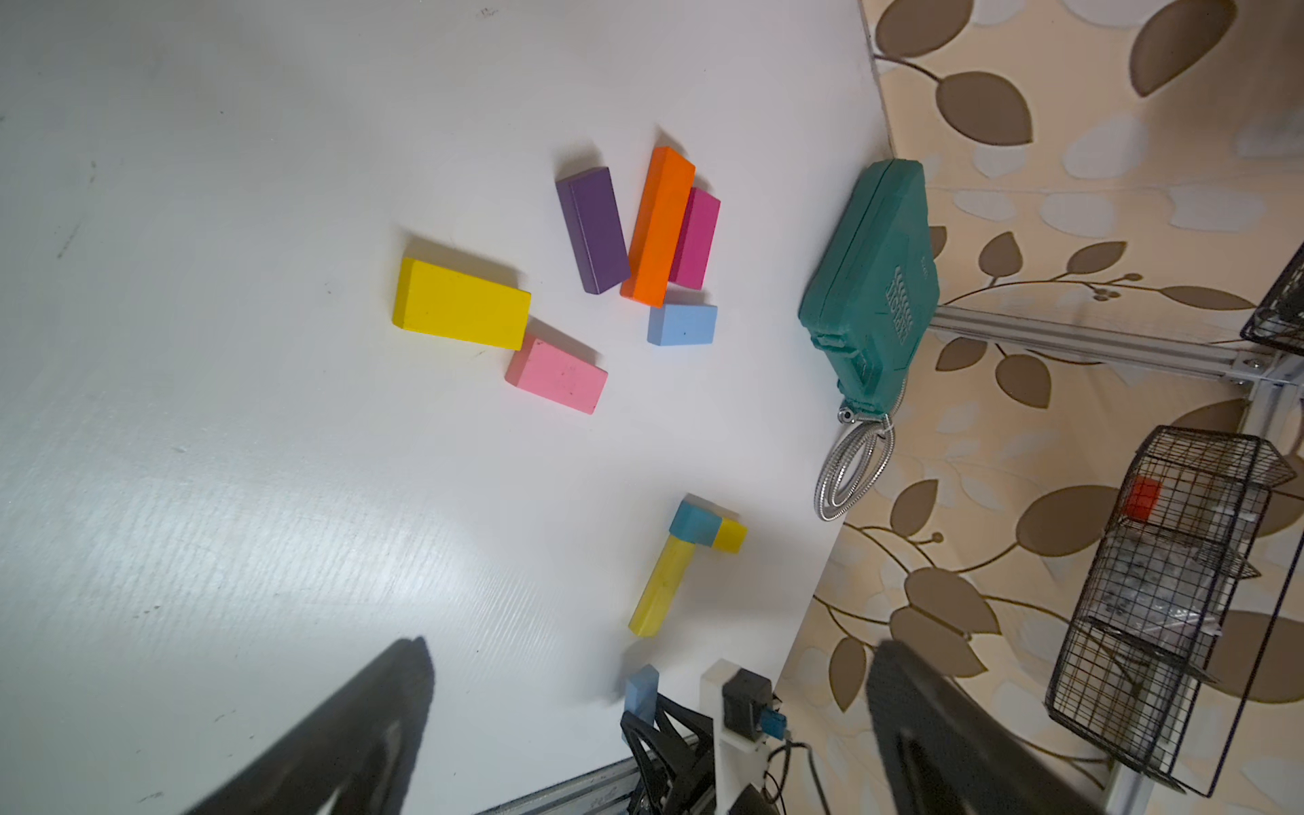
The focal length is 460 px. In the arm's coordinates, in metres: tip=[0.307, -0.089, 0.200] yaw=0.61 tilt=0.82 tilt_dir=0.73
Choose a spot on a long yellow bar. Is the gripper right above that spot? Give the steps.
Long yellow bar: pixel (662, 583)
Where the gripper would land: (365, 413)
Gap right in the image ≈ 0.192 m
Gap up in the image ≈ -0.210 m
Image right, in the arm's axes = (cos(yaw), sin(yaw)) = (cos(0.61), sin(0.61)) = (0.820, 0.573)
Image up, in the arm's axes = (-sin(yaw), cos(yaw)) = (-0.573, 0.820)
Move = gap right × image right + gap up × image up = 0.192 × (0.820, 0.573) + (-0.210) × (-0.573, 0.820) = (0.278, -0.062) m
New position = tip + move = (0.307, -0.089) + (0.278, -0.062) = (0.585, -0.151) m
Length of the move = √(0.278² + (-0.062)²) = 0.285 m
Lined up (within 0.02 m)? 0.285 ≥ 0.02, so no
